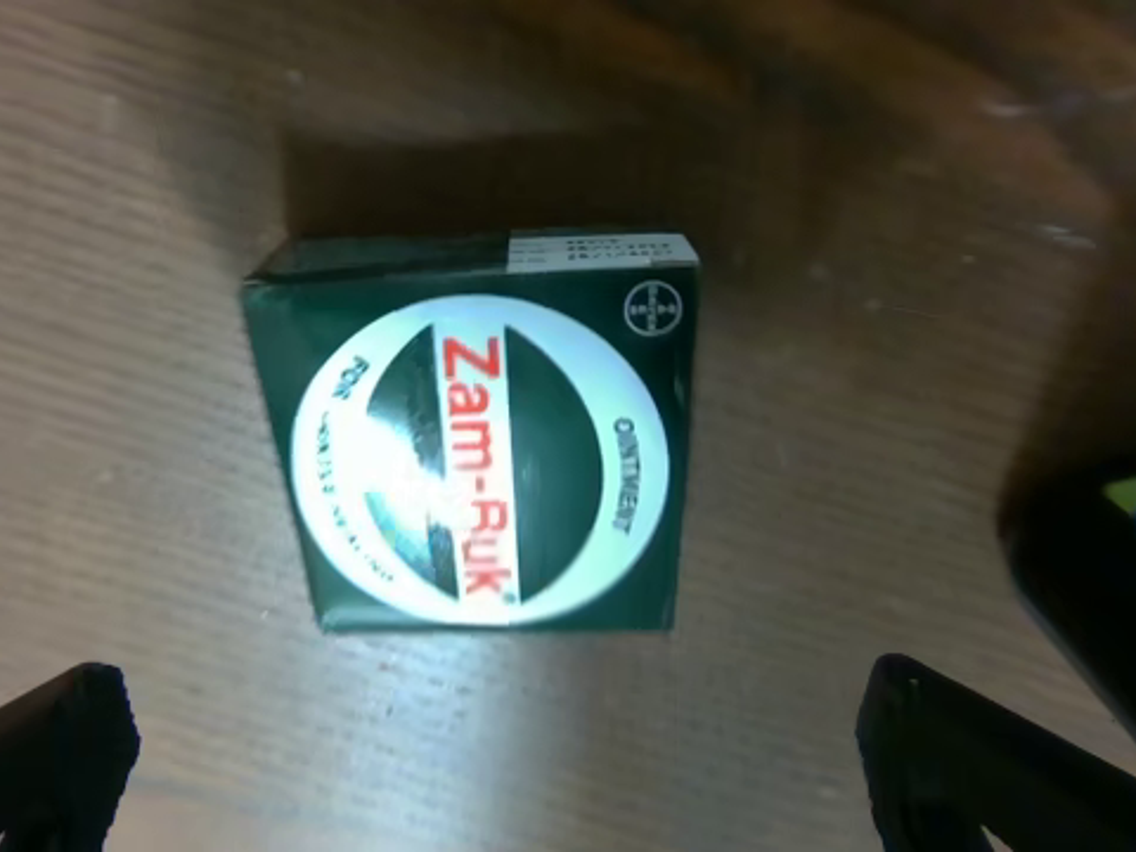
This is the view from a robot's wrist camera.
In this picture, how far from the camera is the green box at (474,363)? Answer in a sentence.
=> From the lens, the green box at (474,363) is about 10.6cm away.
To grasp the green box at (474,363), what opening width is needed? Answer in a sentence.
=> The width of the green box at (474,363) is 5.9cm.
